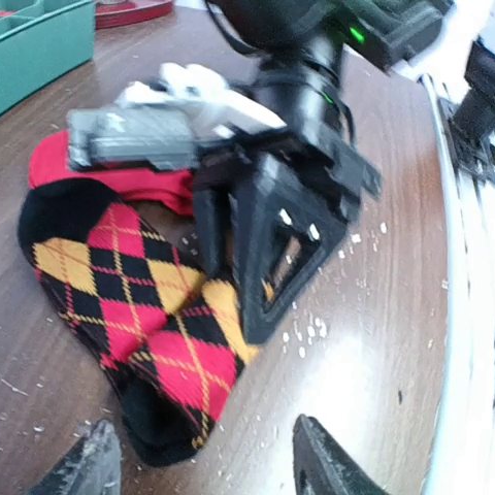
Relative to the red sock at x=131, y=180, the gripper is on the right.
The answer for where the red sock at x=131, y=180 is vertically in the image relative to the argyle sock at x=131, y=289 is up.
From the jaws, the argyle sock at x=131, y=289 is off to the left as seen in the photo.
